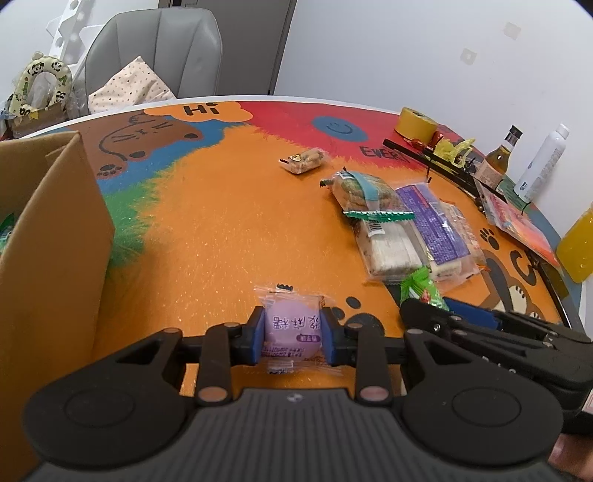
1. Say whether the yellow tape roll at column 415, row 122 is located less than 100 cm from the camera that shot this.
Yes.
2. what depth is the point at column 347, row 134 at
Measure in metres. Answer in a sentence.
The point at column 347, row 134 is at a depth of 0.417 m.
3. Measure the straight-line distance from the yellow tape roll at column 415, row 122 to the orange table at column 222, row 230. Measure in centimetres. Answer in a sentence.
A straight line from the yellow tape roll at column 415, row 122 to the orange table at column 222, row 230 would be 44.1 cm long.
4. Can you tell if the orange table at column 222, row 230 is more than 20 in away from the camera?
No.
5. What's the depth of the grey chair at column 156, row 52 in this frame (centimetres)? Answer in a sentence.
The z-distance from the camera to the grey chair at column 156, row 52 is 68.4 cm.
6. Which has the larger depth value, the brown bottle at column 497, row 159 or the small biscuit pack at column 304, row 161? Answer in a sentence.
Seen from the camera, of the brown bottle at column 497, row 159 and the small biscuit pack at column 304, row 161 the further one is the brown bottle.
